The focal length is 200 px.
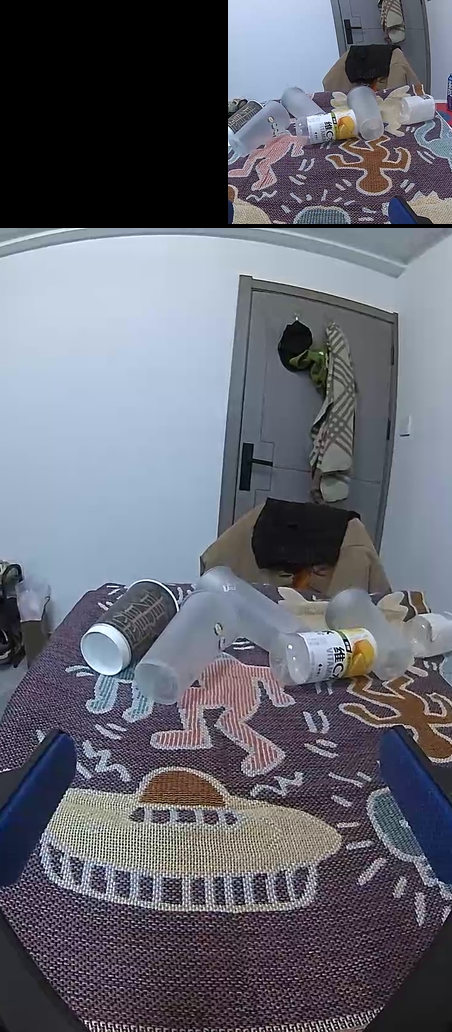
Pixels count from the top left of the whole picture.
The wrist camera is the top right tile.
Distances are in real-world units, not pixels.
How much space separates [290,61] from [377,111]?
156.9 centimetres

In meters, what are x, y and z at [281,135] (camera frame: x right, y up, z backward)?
(-0.150, -0.058, -0.487)

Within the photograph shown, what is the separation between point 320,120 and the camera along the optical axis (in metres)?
0.408

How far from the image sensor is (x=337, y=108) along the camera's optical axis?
0.628 m

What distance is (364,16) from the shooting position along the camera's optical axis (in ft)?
5.434

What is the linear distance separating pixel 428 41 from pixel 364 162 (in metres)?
1.773

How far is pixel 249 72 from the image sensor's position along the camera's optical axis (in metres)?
1.852

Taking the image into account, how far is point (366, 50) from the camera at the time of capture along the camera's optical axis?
3.639 feet

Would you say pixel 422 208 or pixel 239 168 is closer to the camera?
pixel 422 208

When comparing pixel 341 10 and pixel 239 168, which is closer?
pixel 239 168

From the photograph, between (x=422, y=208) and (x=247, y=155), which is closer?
(x=422, y=208)

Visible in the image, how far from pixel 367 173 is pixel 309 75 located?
1.656 m

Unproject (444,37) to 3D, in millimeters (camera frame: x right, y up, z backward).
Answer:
(881, 637, -1386)

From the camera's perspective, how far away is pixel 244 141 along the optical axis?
0.396 meters

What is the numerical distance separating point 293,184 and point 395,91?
448mm

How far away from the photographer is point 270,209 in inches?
10.04

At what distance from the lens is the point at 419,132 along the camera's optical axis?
17.28 inches
